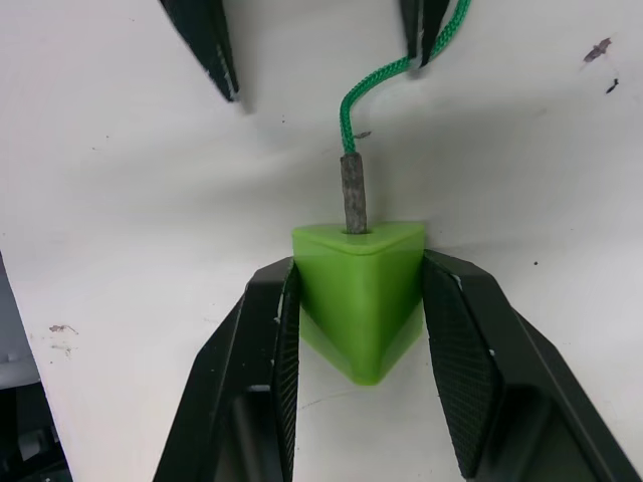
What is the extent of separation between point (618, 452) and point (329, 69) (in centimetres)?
9.3

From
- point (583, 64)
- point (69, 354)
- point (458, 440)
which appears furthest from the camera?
point (69, 354)

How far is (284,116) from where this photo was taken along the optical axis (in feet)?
0.331

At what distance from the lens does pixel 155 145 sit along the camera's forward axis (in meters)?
0.106

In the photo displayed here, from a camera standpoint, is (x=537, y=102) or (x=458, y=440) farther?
(x=537, y=102)

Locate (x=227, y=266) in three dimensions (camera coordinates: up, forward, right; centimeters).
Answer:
(-0.8, 10.6, -2.5)

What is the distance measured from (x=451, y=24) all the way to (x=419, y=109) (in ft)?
0.069

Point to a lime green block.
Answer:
(361, 292)

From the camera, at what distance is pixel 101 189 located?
4.26 inches

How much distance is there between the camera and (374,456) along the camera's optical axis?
0.096 m

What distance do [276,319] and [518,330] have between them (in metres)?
0.040

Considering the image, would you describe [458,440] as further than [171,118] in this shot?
No

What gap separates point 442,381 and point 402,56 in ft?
0.250

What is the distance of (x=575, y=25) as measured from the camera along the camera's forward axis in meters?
0.093

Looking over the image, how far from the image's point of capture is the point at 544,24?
94 millimetres

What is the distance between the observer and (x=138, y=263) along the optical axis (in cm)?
10.9

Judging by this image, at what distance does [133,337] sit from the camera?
11.1 centimetres

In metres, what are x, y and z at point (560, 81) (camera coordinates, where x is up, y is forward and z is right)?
(0.038, 0.094, 0.058)
